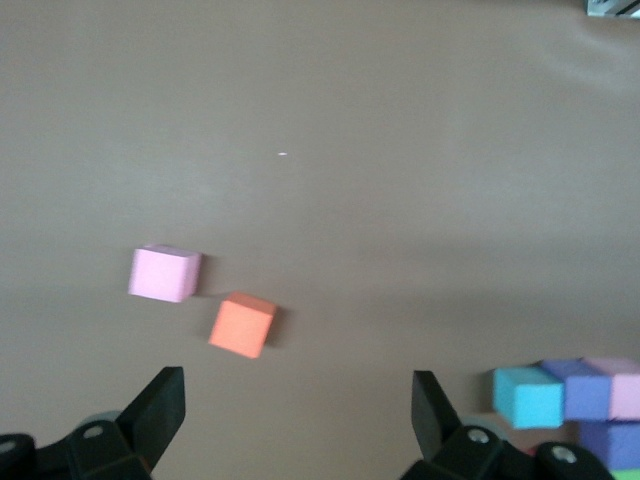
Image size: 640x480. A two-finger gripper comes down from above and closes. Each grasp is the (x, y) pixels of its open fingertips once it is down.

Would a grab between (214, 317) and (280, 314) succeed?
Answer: Yes

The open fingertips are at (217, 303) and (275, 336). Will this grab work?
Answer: Yes

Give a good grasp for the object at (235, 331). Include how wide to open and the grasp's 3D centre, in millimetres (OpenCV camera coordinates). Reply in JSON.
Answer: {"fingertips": [[215, 312], [275, 332]], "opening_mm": 84, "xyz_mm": [-104, 106, 521]}

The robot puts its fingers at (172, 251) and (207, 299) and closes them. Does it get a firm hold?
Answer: No

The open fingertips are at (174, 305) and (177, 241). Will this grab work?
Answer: Yes

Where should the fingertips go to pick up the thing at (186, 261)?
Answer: [[153, 242], [180, 304]]

